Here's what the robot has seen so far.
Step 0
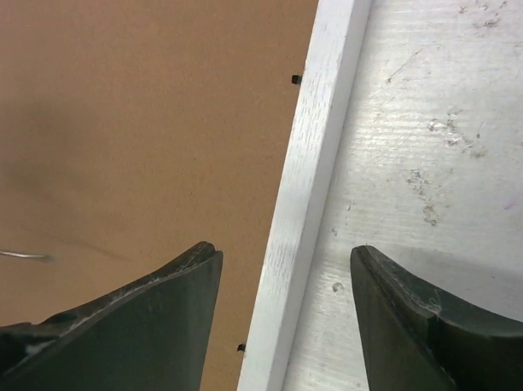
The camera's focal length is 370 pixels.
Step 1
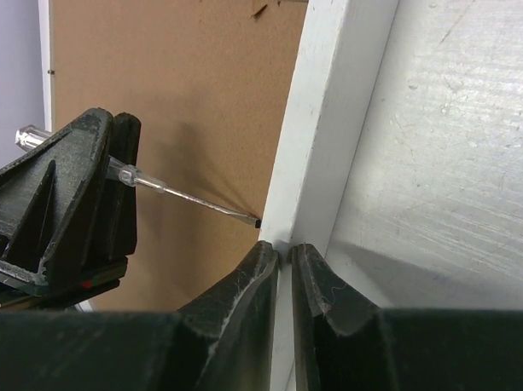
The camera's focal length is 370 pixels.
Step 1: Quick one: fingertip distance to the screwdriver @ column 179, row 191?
9.6 cm

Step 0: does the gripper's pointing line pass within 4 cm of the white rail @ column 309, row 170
yes

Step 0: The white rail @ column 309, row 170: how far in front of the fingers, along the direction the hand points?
5.8 cm

